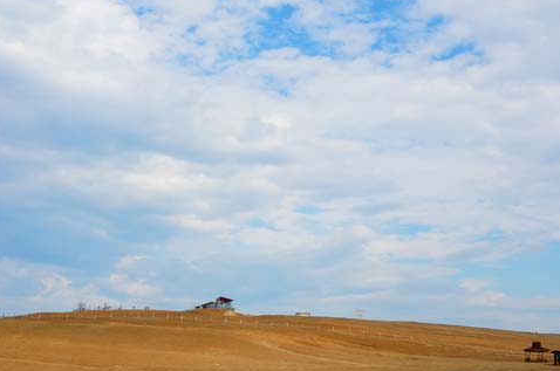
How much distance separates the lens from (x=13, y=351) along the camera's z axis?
59148 mm

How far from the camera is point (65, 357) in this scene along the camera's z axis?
5651 centimetres

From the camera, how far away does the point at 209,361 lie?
188ft

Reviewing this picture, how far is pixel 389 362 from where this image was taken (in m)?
61.1

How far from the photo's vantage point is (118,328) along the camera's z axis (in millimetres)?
77748

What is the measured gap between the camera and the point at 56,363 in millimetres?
52978

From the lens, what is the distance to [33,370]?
158 ft

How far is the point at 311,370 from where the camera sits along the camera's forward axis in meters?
51.0
